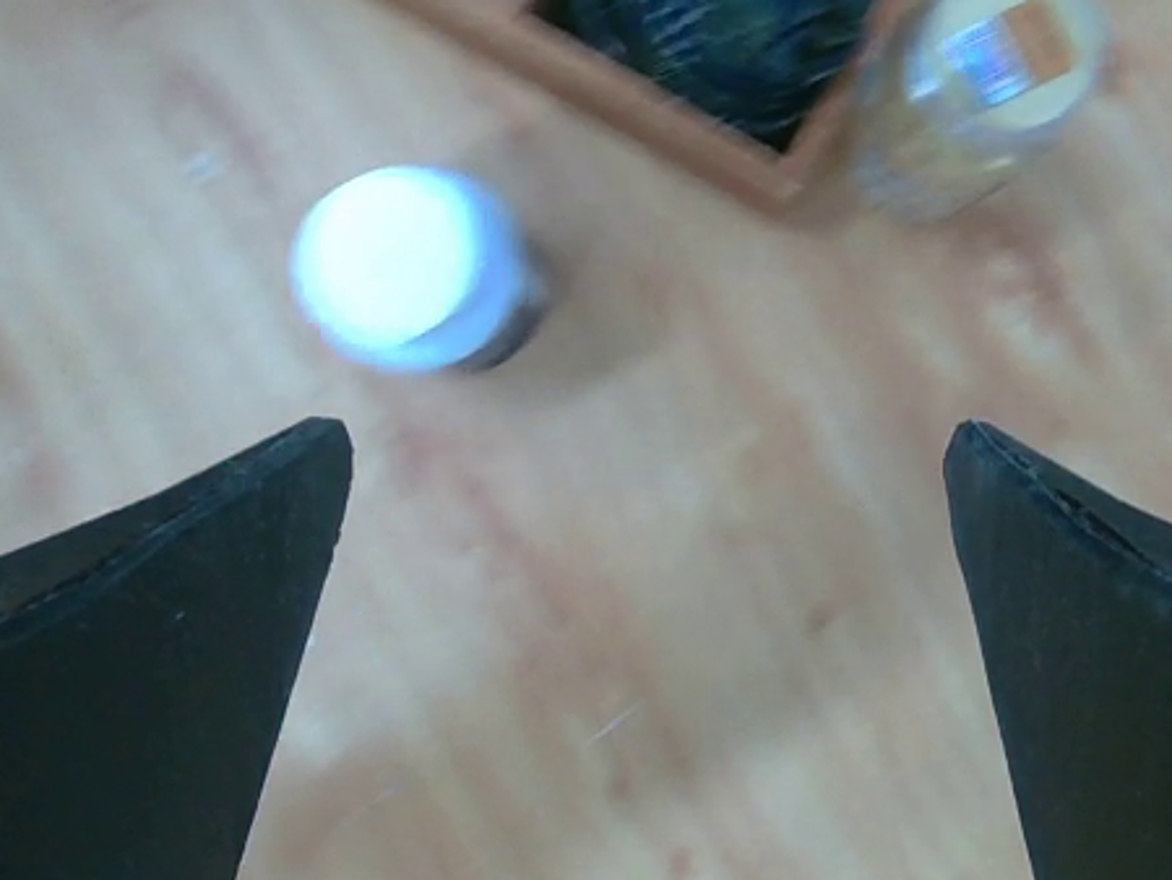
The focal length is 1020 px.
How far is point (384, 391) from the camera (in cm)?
31.1
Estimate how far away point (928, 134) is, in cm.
24.7
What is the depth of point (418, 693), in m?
0.304
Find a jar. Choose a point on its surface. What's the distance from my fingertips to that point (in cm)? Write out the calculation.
Where the fingertips would meet: at (643, 450), depth ≈ 14.9 cm
Jar: at (970, 89), depth ≈ 22.8 cm
Forward = object depth - fingertip depth = 22.8 - 14.9 = 7.9 cm
Right of the fingertips ≈ 7.0 cm
Down from the fingertips ≈ -7.1 cm
Straight-line distance = √(forward² + right² + down²) = √(7.9² + 7.0² + (-7.1)²) = 12.7 cm
